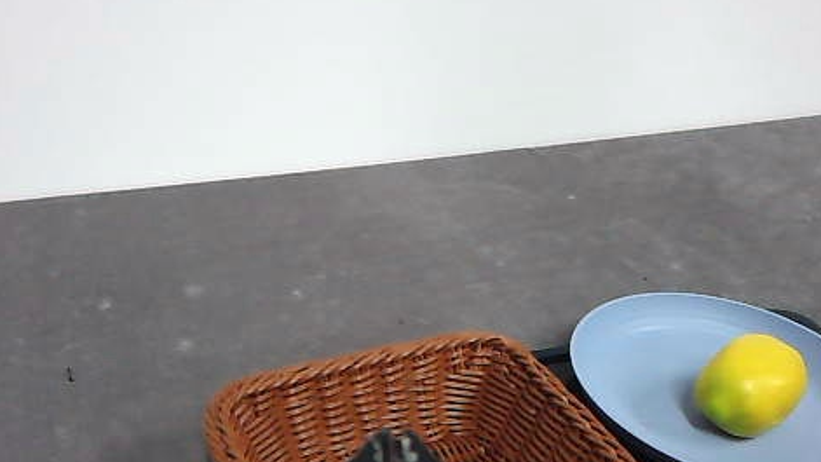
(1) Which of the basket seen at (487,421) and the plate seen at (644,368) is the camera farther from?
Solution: the plate
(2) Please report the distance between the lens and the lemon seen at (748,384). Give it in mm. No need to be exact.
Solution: roughly 473 millimetres
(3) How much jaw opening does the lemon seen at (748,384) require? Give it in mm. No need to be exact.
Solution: roughly 67 millimetres
